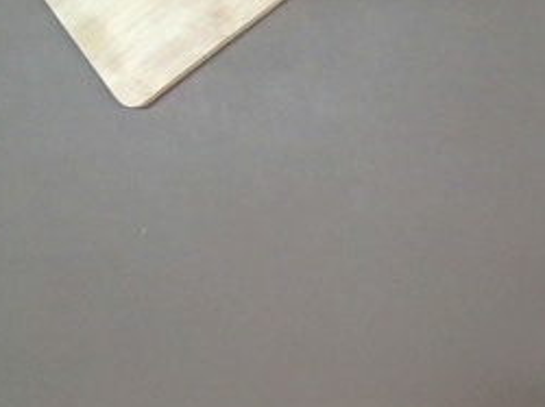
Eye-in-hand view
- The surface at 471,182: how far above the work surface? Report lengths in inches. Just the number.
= 0.0
